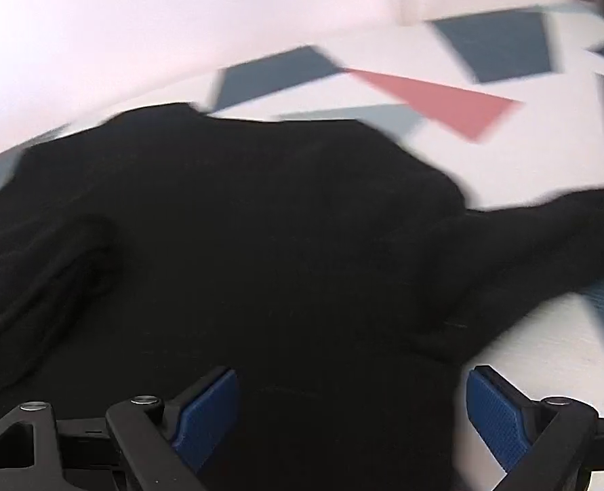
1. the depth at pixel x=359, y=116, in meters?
0.319
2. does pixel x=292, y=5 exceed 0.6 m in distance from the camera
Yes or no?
no
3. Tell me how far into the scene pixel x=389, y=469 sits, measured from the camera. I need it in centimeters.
15.8
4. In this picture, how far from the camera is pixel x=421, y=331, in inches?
7.3
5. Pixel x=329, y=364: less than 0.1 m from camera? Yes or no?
no
